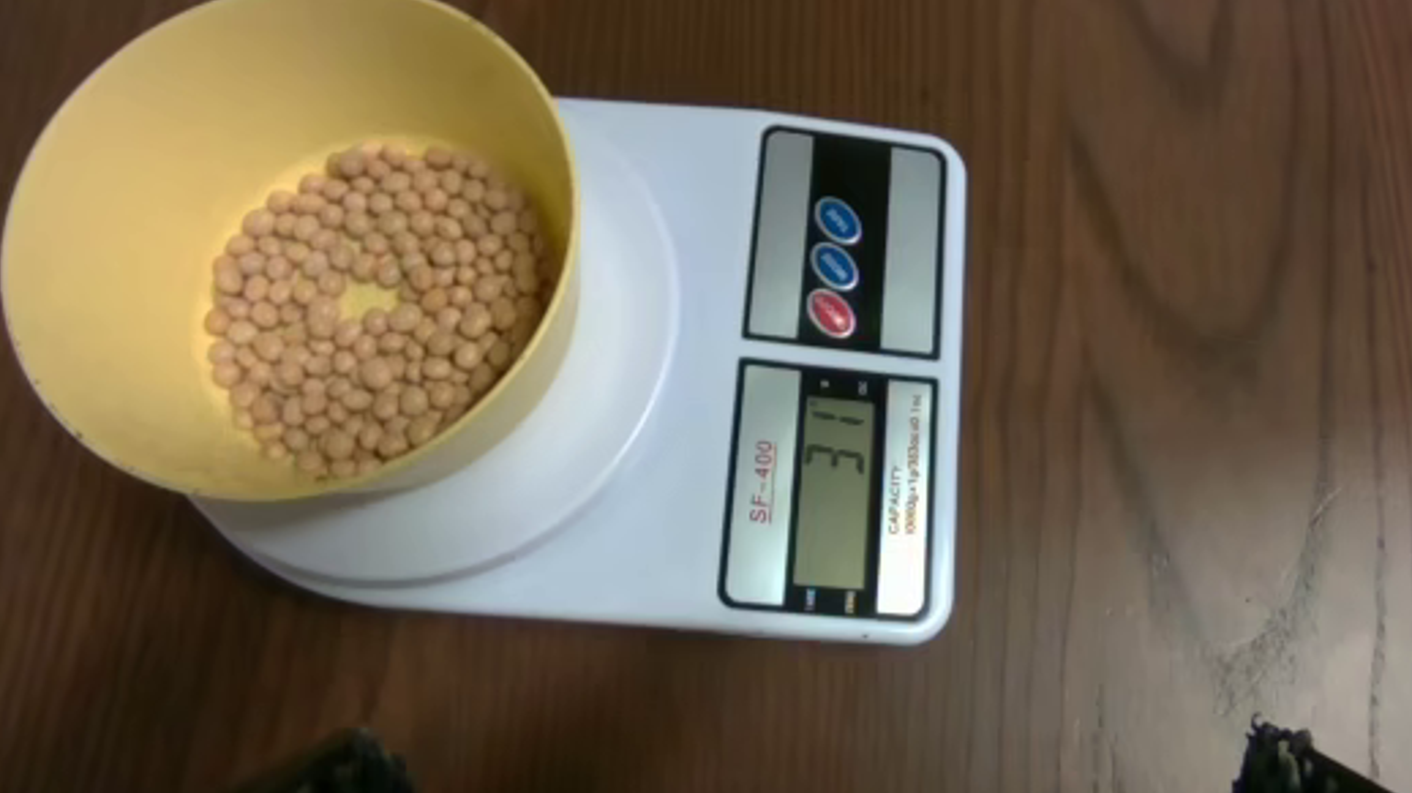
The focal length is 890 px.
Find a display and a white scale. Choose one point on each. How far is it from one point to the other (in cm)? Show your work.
Display: at (835, 418), depth ≈ 24.4 cm
White scale: at (715, 491), depth ≈ 23.6 cm
Difference across the image ≈ 3.8 cm
Depth difference = 24.4 - 23.6 = 0.8 cm
Distance = sqrt(difference across the image^2 + depth difference^2) = sqrt(3.8^2 + 0.8^2) = 3.9 cm
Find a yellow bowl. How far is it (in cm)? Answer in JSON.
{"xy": [284, 72], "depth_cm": 21.2}
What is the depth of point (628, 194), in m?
0.241
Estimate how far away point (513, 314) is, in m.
0.218
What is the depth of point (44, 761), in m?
0.240
